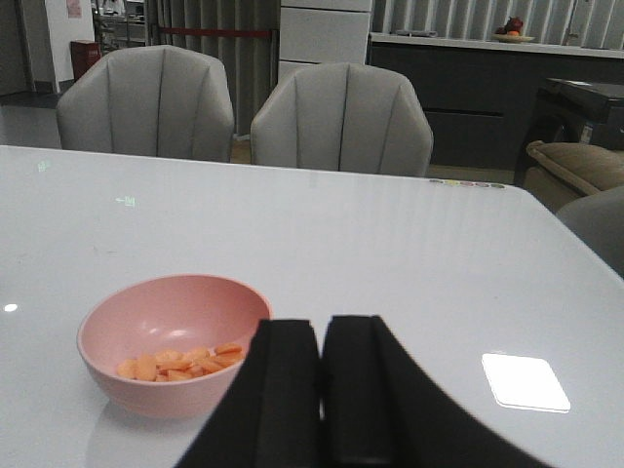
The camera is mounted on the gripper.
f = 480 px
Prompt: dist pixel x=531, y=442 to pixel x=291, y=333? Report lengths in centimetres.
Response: ~31.5cm

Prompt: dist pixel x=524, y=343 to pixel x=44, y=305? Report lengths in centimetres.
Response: ~45.7cm

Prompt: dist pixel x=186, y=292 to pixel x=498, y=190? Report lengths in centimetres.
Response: ~64.4cm

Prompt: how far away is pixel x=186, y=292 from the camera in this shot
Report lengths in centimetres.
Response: ~41.0cm

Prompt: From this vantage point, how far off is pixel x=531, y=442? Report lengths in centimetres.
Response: ~34.6cm

